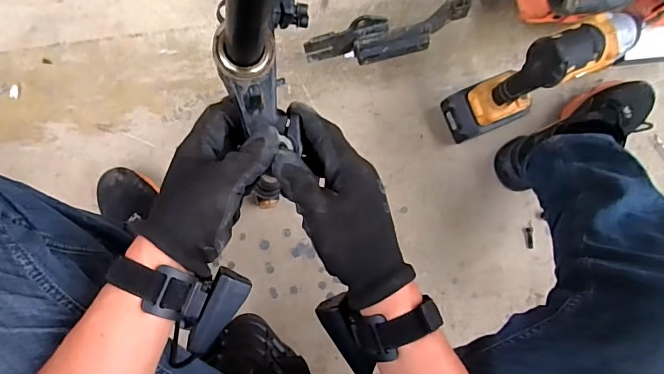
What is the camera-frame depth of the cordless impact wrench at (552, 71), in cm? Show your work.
Edge pixels: (447, 124), (636, 17)
True size across the line of sight ≈ 30.6 cm
Apparent size = √((636 − 447)² + (124 − 17)²) = 217 px
Focal length ≈ 430 px
Distance = focal length × true size / apparent size = 430 × 30.6 / 217 = 60.6 cm
